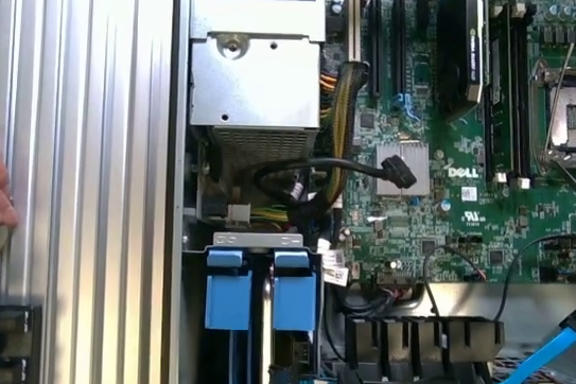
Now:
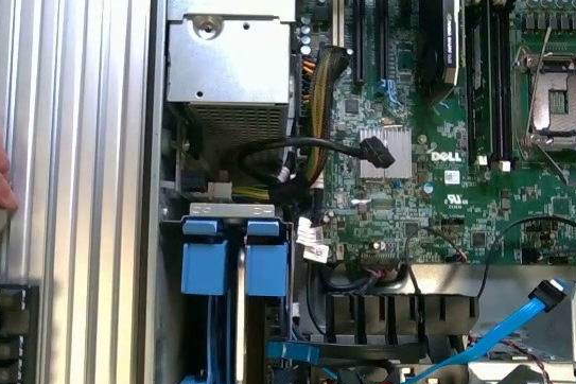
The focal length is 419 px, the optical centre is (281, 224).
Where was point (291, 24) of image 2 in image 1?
[320, 44]
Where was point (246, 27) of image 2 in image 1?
[274, 46]
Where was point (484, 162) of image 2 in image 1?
[503, 179]
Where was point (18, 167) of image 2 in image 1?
[19, 182]
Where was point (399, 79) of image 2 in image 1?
[415, 92]
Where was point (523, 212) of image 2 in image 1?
[541, 230]
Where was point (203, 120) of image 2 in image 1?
[223, 142]
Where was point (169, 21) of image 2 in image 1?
[192, 39]
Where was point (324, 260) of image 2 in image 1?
[343, 283]
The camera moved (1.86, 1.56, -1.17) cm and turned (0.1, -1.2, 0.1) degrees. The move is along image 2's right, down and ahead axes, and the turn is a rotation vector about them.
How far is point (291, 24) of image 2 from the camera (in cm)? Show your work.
Same point in image 1: (320, 44)
Lens distortion: small
With the camera's turn undone = (320, 44) rotated by (-0.1, 1.2, -0.1) degrees = (329, 44)
Disparity in x = 329 − 291 = 38 px
Pixels from centre = 329 − 281 = 48 px
Depth = (focal length × move right − pixels from centre × move ahead) ÷ disparity = (419 × 1.86 − 48 × (-1.17)) ÷ 38 = (779.34 − (-56.16)) ÷ 38 = 835.5 ÷ 38 = 22.0 cm
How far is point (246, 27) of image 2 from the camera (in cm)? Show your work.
Same point in image 1: (274, 46)
Lens distortion: small
With the camera's turn undone = (274, 46) rotated by (-0.1, 1.2, -0.1) degrees = (282, 47)
Disparity in x = 282 − 246 = 36 px
Pixels from centre = 282 − 281 = 1 px
Depth = (focal length × move right − pixels from centre × move ahead) ÷ disparity = (419 × 1.86 − 1 × (-1.17)) ÷ 36 = (779.34 − (-1.17)) ÷ 36 = 780.51 ÷ 36 = 21.7 cm
